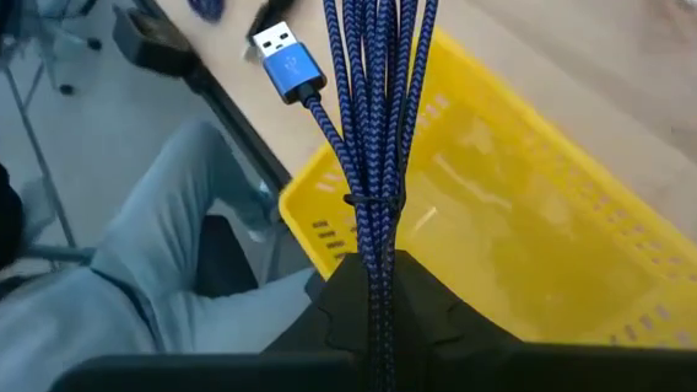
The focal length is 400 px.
Query: the depth at point (529, 248) (centimeters)?
Result: The distance from the camera to point (529, 248) is 19.8 cm.
Query: Depth estimate for point (98, 199), please. Answer in centimeters.
Result: The estimated depth of point (98, 199) from the camera is 196.7 cm.
Query: State how much farther from the camera point (155, 275) is than the yellow plastic basket located at (534, 224). Answer in centimeters.
Result: The additional distance from the camera to point (155, 275), beyond the yellow plastic basket located at (534, 224), is 51.6 cm.
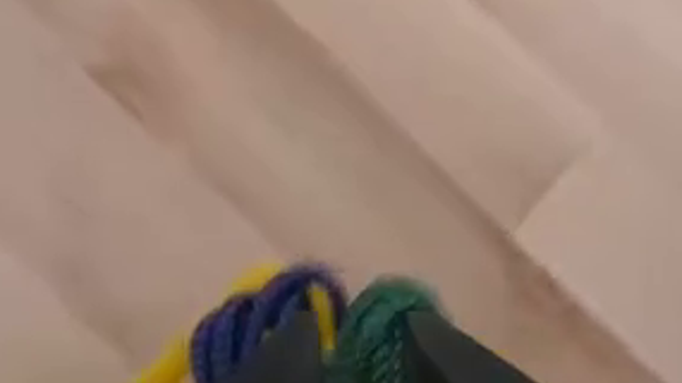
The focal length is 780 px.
Query: the depth at point (285, 350) (centimeters)?
Result: The distance from the camera to point (285, 350) is 8.8 cm.
Query: Depth estimate for point (70, 333), please. Answer in centimeters.
Result: The estimated depth of point (70, 333) from the camera is 18.8 cm.
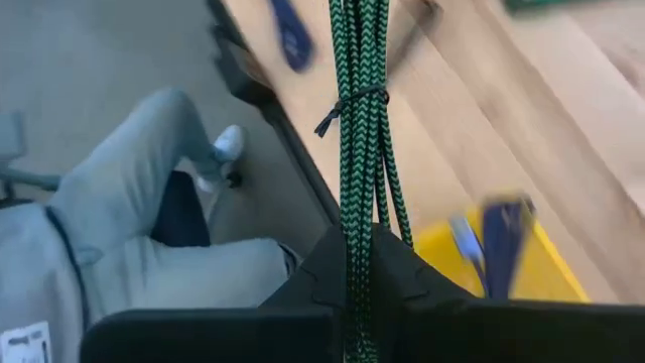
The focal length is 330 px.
Query: the depth at the yellow bin located at (545, 272) (centimeters)?
Result: The distance from the camera to the yellow bin located at (545, 272) is 21.4 cm.
Query: Depth estimate for point (182, 40), please. Answer in centimeters.
Result: The estimated depth of point (182, 40) from the camera is 141.1 cm.
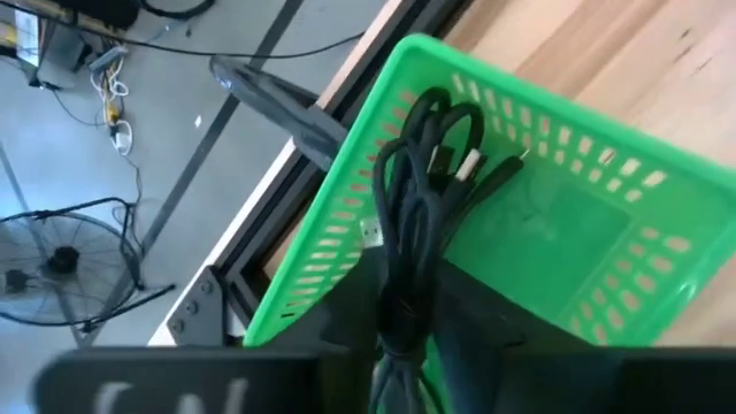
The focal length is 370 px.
Query: the depth at the green basket located at (576, 230) (centimeters)?
Result: The distance from the camera to the green basket located at (576, 230) is 15.4 cm.
Query: Depth estimate for point (535, 251), please. Answer in centimeters.
Result: The estimated depth of point (535, 251) from the camera is 16.2 cm.
